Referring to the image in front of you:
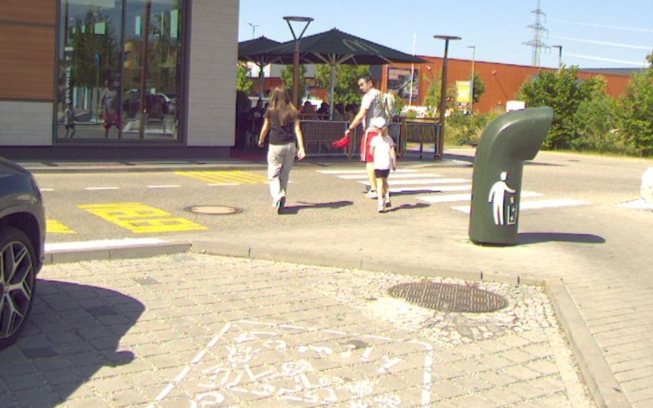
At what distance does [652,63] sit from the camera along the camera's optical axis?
3226cm

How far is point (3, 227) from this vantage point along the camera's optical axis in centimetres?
439

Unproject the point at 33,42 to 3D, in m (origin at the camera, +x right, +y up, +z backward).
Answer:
(-5.32, 2.79, -13.55)

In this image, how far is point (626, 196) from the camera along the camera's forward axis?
12.2 metres

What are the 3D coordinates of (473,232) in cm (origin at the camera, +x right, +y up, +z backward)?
(144, -26, -802)

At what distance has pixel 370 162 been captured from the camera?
10358 millimetres

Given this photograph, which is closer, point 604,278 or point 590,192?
point 604,278

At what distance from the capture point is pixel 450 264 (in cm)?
668

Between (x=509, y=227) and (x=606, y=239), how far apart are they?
989 mm

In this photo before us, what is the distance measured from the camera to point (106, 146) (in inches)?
580

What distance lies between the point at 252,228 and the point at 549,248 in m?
2.90

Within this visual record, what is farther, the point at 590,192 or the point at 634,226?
the point at 590,192

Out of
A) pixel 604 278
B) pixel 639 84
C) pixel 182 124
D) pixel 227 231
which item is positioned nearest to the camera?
pixel 604 278

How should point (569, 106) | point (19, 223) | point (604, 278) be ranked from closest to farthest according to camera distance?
point (19, 223) < point (604, 278) < point (569, 106)

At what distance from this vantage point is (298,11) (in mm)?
16530

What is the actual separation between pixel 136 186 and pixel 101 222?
9.32 feet

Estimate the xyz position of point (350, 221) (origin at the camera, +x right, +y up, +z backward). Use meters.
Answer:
(0.25, -0.18, -8.73)

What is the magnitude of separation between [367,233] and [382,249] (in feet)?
2.54

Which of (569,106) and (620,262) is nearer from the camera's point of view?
(620,262)

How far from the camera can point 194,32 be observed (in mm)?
15473

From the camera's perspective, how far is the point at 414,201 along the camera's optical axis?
11.0m

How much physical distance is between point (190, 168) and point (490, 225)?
724 centimetres

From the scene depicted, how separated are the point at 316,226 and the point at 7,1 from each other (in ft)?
26.9
